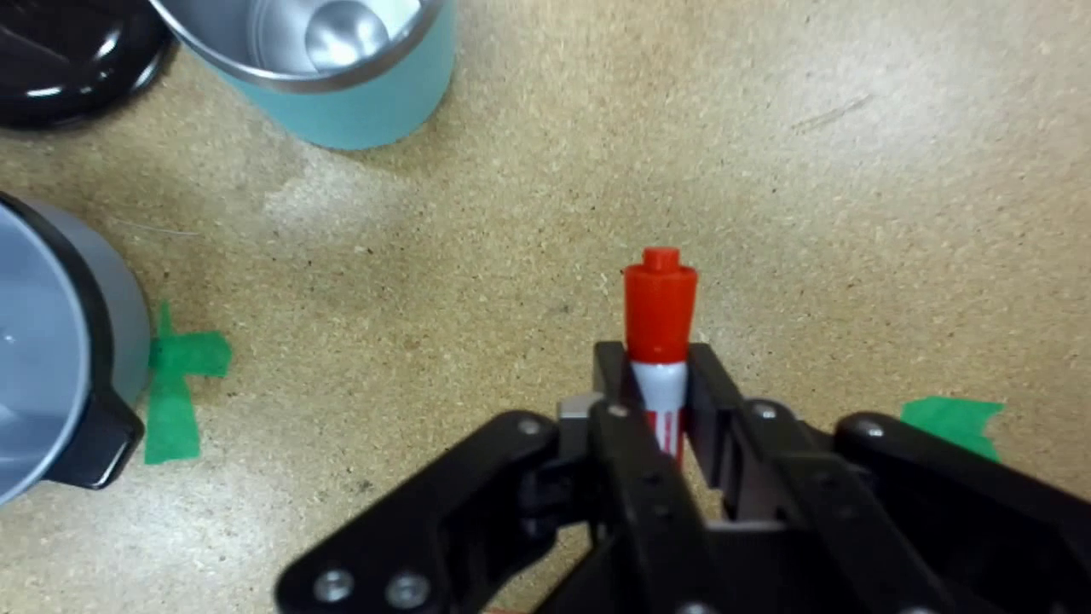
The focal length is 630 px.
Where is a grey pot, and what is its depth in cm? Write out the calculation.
Location: (127, 293)
Opposite edges: (75, 218), (75, 484)
Apparent size = 484 - 218 = 266 px
Real size ≈ 10.0 cm
Distance from the camera = focal length * real size / apparent size = 630 * 10.0 / 266 = 23.7 cm
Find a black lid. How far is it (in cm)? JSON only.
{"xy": [77, 60], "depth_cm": 24.3}
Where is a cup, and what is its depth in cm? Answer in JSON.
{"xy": [366, 112], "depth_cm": 21.3}
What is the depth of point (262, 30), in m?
0.26
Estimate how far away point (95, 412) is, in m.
0.22
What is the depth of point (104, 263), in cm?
23.9
